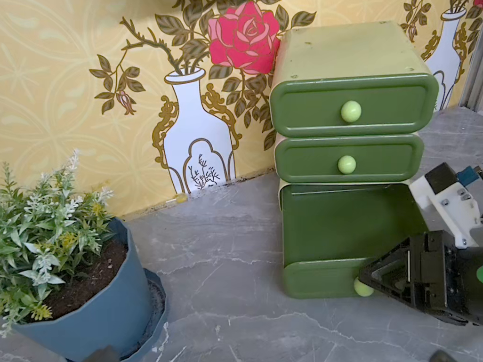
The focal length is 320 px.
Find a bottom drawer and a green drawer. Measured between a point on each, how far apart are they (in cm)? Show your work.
Bottom drawer: pixel (344, 223), depth ≈ 41.2 cm
Green drawer: pixel (388, 155), depth ≈ 41.6 cm
Difference in the image plane ≈ 10.3 cm
Depth difference = 41.6 - 41.2 = 0.4 cm
Total distance = √(difference in the image plane² + depth difference²) = √(10.3² + 0.4²) = 10.3 cm
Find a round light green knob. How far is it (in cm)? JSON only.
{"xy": [350, 111], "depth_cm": 37.7}
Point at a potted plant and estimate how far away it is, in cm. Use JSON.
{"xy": [43, 282], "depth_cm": 25.5}
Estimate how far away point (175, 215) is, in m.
0.562
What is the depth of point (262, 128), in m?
0.618
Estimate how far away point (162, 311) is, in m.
0.422
